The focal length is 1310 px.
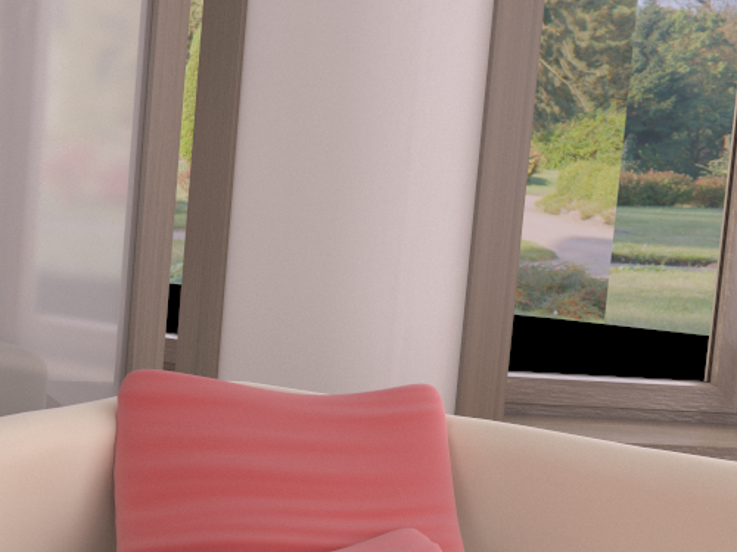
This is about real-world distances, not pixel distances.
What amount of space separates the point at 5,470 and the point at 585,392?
2531 millimetres

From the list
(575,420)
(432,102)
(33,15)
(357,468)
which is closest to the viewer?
(357,468)

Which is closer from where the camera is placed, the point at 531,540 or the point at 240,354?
the point at 531,540

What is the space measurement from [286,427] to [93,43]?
0.70m

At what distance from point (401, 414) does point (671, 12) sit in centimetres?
233

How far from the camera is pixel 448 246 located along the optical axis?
329 centimetres

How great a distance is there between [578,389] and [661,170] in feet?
2.20

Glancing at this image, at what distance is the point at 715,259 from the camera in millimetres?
3922

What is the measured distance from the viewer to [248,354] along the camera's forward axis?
343 cm

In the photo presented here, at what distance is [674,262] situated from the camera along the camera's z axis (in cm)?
388

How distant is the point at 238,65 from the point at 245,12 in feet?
0.46

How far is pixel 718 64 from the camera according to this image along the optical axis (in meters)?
3.87

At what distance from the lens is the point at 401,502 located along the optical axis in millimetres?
1745

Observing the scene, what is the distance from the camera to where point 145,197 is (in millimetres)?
2179

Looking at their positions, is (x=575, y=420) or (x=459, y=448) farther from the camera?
(x=575, y=420)

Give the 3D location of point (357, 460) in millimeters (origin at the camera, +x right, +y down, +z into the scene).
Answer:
(-16, 248, 1765)

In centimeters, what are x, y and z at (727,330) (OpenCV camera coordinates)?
(104, 16, 393)

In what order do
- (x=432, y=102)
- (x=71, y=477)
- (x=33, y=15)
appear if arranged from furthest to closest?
(x=432, y=102), (x=33, y=15), (x=71, y=477)

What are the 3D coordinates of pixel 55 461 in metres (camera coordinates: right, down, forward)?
(-0.39, 0.23, 1.61)

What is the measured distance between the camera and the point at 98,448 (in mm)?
1689

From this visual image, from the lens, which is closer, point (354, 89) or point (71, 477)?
point (71, 477)

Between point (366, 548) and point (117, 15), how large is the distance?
97cm

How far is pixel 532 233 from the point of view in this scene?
3747mm
